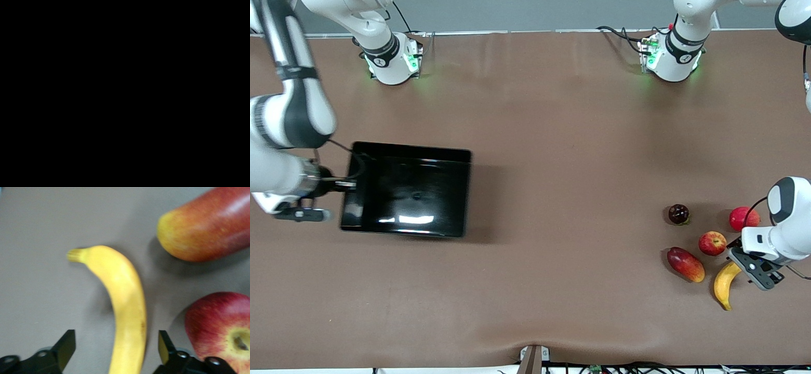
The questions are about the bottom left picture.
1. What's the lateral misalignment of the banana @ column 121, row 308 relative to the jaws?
Roughly 0.5 centimeters to the right for the banana @ column 121, row 308.
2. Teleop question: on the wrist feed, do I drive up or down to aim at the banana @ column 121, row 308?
In the picture, up.
